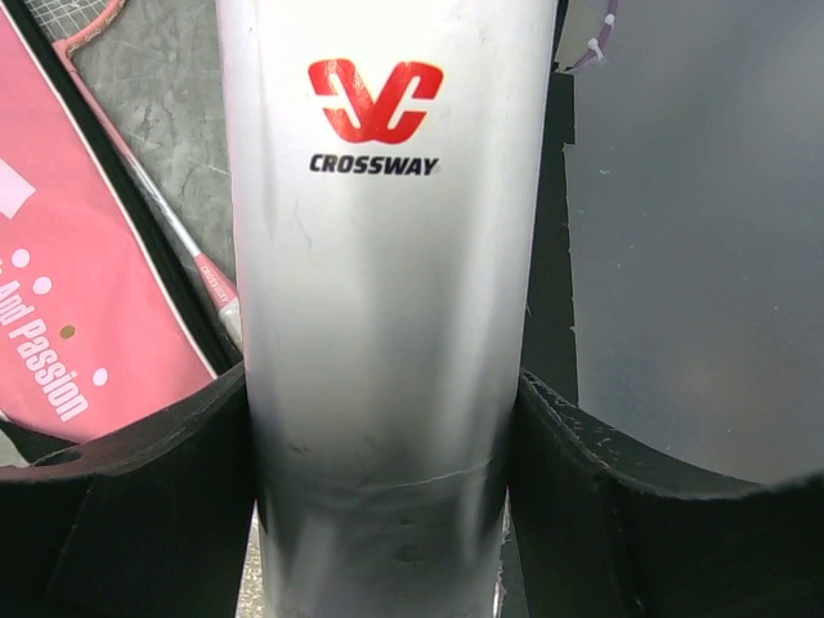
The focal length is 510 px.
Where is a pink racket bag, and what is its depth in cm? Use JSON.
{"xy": [101, 316], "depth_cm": 30.1}
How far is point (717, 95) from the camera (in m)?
0.405
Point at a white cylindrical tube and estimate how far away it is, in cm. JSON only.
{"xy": [384, 121], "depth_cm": 7.7}
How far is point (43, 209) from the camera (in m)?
0.316
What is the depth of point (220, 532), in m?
0.102
